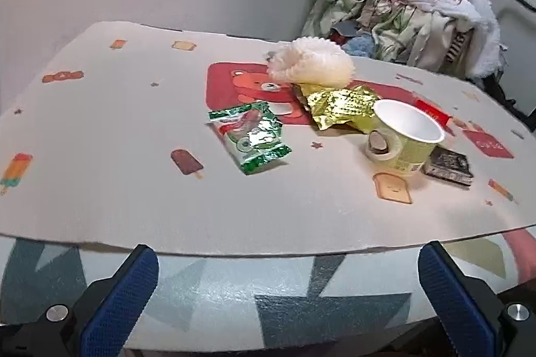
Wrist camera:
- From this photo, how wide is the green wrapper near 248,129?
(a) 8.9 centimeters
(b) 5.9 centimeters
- b
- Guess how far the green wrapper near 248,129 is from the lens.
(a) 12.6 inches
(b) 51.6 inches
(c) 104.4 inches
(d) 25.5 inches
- a
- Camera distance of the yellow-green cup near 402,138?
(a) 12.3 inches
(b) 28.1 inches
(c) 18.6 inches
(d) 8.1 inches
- a
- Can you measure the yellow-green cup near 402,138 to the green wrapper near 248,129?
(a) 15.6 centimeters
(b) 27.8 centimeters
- a
